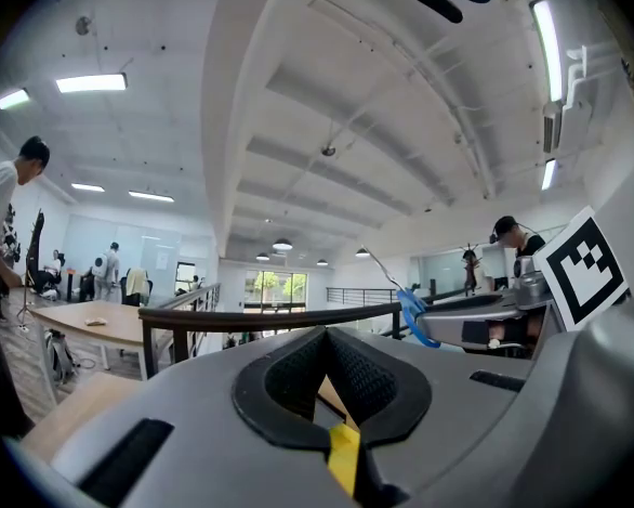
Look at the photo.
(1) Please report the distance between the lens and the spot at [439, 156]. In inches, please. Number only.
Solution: 99.5
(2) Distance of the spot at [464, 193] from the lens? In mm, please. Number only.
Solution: 3550
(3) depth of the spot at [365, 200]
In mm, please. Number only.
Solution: 4704
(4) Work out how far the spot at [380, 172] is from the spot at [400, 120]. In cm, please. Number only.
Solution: 149.8
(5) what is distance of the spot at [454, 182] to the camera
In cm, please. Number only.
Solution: 320.3
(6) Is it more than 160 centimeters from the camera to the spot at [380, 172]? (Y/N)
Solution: Y
